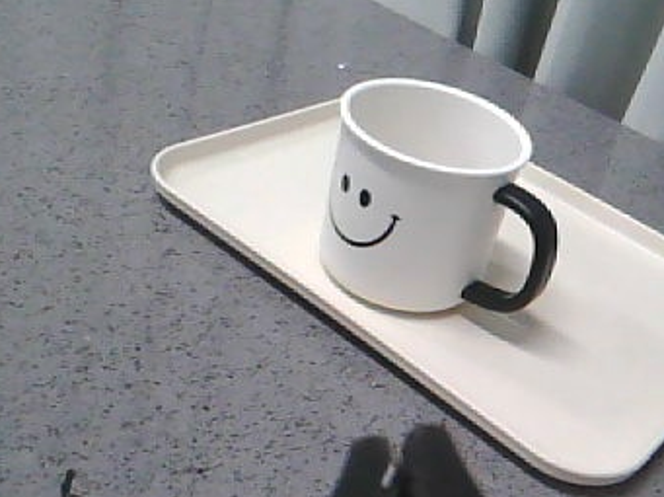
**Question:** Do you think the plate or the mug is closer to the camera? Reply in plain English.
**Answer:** I'd say the mug.

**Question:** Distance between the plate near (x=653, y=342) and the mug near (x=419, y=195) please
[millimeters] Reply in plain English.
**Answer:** ~159 millimeters

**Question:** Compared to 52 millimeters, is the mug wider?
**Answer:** yep

